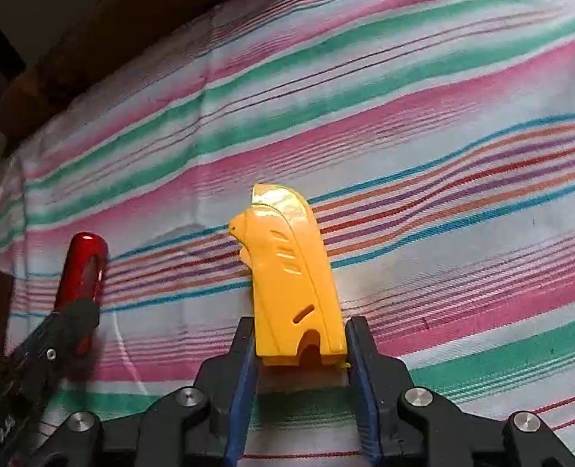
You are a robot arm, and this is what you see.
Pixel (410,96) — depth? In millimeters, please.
154 mm

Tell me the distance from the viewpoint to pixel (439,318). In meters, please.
0.114 m

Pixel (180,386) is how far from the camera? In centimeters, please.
14.6 cm

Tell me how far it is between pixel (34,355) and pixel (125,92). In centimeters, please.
23.2 cm

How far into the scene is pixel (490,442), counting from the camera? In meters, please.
0.061 m

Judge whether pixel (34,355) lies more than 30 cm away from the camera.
no

